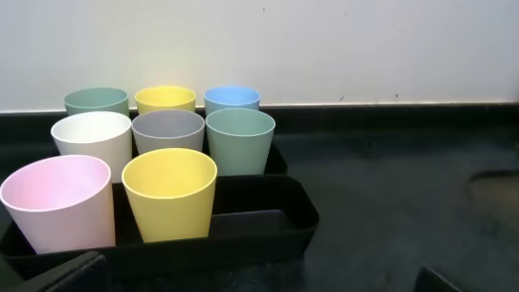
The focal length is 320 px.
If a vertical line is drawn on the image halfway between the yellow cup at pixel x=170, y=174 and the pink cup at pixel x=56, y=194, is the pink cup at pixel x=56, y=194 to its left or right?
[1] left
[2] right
1
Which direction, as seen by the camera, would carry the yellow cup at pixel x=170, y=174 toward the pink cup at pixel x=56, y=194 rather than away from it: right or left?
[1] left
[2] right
1
